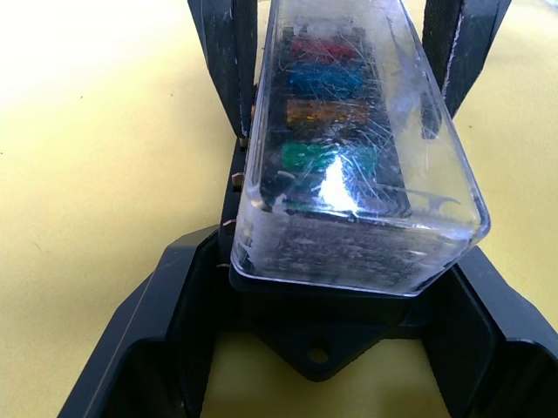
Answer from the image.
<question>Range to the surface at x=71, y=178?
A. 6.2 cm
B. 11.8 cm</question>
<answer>B</answer>
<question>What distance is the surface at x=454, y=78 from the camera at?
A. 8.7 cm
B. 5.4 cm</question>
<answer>A</answer>
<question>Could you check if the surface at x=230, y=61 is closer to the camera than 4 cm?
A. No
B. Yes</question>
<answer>A</answer>
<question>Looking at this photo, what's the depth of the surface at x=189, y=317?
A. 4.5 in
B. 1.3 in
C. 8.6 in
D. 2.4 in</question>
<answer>D</answer>
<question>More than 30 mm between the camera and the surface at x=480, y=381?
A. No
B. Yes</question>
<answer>B</answer>
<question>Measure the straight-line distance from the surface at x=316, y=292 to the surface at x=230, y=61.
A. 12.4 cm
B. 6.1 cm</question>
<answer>B</answer>
